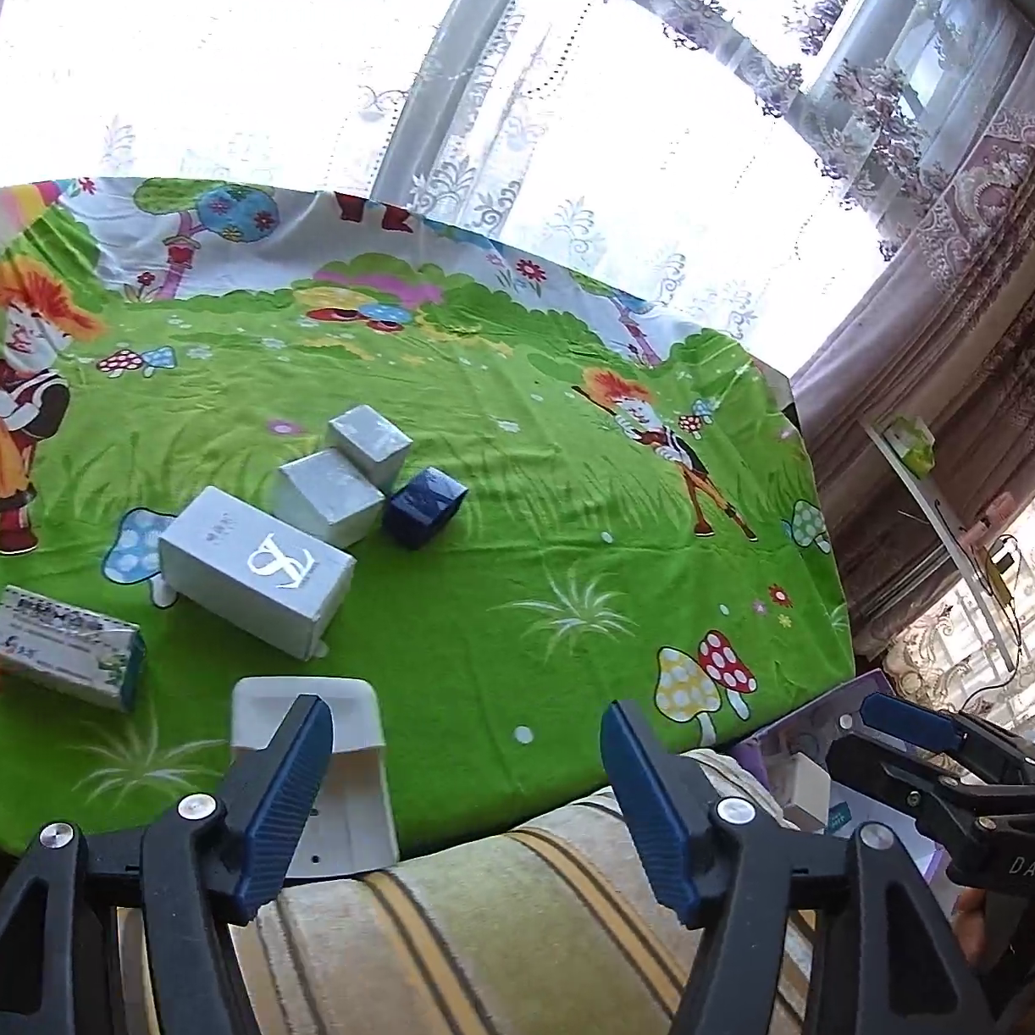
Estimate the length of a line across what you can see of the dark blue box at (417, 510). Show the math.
Actual size ≈ 5.2 cm
Endpoints: (392, 537), (451, 477)
Size in pixels = √((451 - 392)² + (537 - 477)²) = 84 px
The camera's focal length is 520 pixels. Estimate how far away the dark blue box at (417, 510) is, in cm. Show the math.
Depth = focal length · actual size / size in pixels = 520 · 5.2 / 84 = 32.2 cm
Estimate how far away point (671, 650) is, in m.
0.34
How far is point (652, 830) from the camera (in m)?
0.08
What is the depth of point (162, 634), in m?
0.21
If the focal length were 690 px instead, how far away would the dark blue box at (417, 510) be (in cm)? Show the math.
Depth = focal length · actual size / size in pixels = 690 · 5.2 / 84 = 42.7 cm
